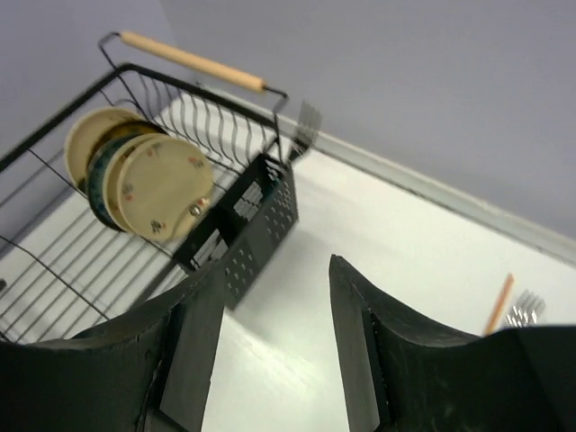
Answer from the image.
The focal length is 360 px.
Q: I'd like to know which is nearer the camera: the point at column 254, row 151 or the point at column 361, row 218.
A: The point at column 361, row 218.
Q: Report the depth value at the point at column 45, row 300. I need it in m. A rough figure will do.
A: 0.52m.
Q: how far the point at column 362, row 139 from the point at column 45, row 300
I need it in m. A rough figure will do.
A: 0.55m.
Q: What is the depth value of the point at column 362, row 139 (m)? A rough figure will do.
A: 0.59m.
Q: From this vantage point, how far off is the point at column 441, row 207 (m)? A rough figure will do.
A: 0.53m.
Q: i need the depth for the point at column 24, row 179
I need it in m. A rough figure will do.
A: 0.58m.
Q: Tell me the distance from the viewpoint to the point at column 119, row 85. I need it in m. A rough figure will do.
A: 0.61m.
